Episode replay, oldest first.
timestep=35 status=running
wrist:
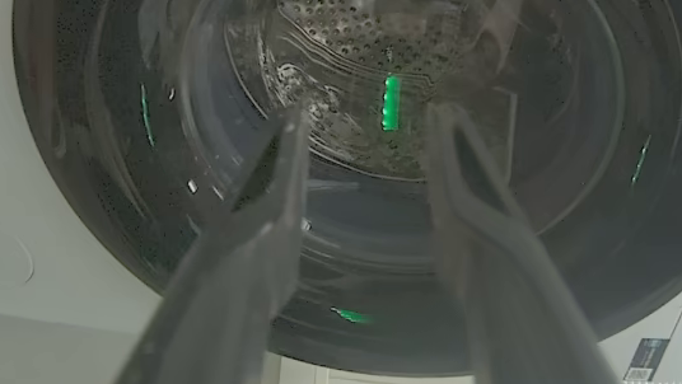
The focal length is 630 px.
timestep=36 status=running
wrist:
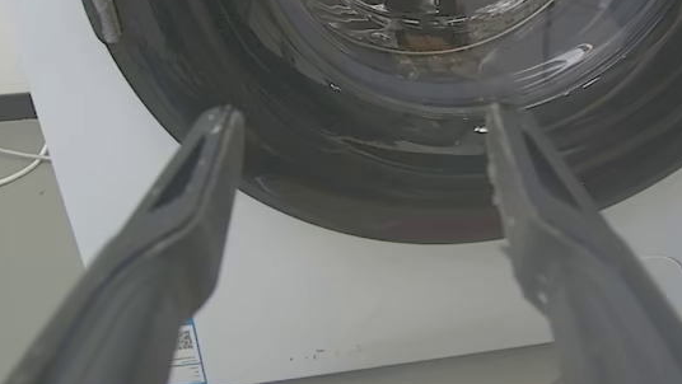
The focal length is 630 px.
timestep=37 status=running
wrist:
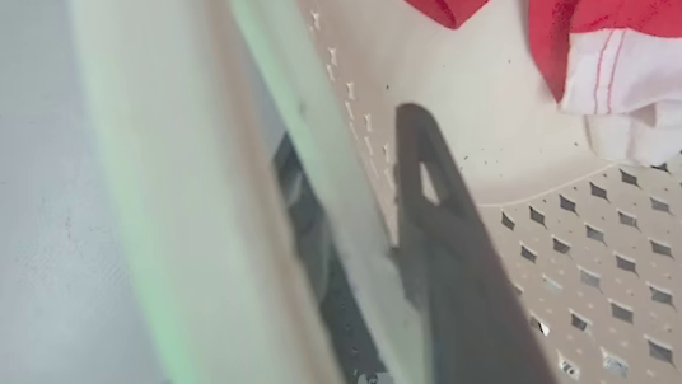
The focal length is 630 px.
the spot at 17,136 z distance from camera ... 489 millimeters
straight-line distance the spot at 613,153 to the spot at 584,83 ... 37 millimeters
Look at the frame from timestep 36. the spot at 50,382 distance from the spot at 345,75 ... 410 millimeters
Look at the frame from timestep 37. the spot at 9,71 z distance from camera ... 483 millimeters
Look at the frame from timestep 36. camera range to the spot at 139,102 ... 444 millimeters
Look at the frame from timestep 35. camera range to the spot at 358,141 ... 521 millimeters
